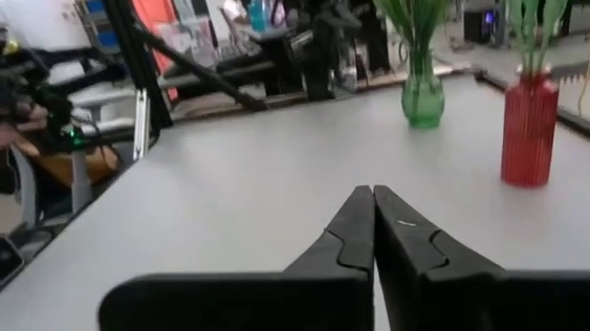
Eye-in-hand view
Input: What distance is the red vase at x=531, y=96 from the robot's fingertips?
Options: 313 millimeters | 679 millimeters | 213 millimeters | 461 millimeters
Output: 313 millimeters
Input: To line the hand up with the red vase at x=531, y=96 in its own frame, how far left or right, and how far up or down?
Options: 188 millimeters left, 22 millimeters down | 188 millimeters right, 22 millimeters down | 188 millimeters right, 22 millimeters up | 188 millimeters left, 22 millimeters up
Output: 188 millimeters right, 22 millimeters down
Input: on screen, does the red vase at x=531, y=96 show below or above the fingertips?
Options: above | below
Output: above
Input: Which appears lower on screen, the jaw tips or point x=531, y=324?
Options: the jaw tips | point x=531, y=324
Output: point x=531, y=324
